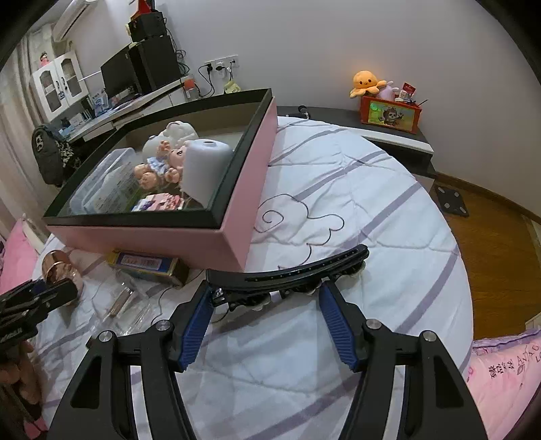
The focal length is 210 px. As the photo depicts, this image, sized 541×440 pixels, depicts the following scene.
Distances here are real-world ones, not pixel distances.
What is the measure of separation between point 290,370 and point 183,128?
0.244 m

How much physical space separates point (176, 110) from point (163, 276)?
0.884ft

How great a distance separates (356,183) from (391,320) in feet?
0.392

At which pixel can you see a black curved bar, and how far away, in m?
(290, 274), 0.110 m

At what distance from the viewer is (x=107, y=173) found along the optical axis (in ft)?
0.504

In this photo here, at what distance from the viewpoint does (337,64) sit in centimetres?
83.0

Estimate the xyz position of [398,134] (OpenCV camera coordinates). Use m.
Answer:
(0.659, -0.486, 0.805)

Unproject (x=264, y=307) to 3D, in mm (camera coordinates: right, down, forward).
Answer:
(-1, 45, 119)

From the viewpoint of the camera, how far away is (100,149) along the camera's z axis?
242 millimetres

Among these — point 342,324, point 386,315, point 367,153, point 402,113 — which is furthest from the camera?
point 402,113

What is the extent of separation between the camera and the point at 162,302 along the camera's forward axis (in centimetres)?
13.0

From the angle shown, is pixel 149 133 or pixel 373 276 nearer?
pixel 373 276

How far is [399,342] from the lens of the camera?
63mm

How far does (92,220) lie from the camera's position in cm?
12.0

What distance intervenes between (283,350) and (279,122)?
0.287 metres

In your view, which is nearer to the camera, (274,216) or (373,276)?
(373,276)

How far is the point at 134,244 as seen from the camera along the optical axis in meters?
0.132

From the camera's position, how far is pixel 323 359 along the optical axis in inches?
3.73
